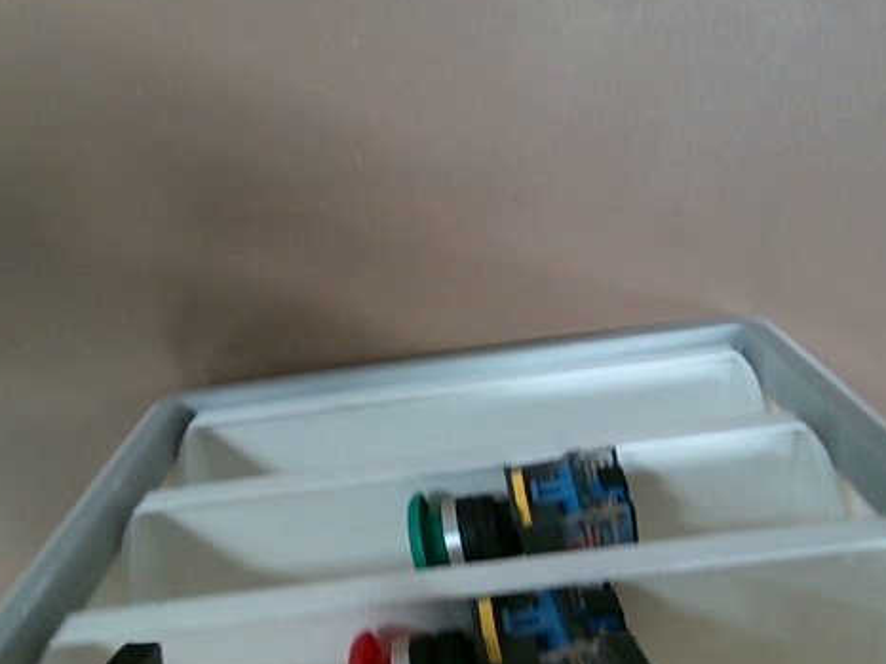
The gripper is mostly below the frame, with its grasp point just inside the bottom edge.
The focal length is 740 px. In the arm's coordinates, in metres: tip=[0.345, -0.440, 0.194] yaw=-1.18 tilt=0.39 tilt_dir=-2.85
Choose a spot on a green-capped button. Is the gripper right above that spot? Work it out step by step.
Green-capped button: at (514, 518)
Going straight down, the gripper lands at: (424, 317)
Gap right in the picture ≈ 0.034 m
Gap up in the picture ≈ -0.026 m
Picture right, in the arm's axes = (cos(yaw), sin(yaw)) = (cos(-1.18), sin(-1.18)) = (0.381, -0.925)
Picture up, in the arm's axes = (-sin(yaw), cos(yaw)) = (0.925, 0.381)
Move = gap right * picture right + gap up * picture up = 0.034 * (0.381, -0.925) + (-0.026) * (0.925, 0.381) = (-0.011, -0.041) m
Target = tip + move = (0.345, -0.440) + (-0.011, -0.041) = (0.334, -0.481) m
Length of the move = sqrt((-0.011)^2 + (-0.041)^2) = 0.042 m
Lined up (within 0.02 m)? 0.042 >= 0.02, so no
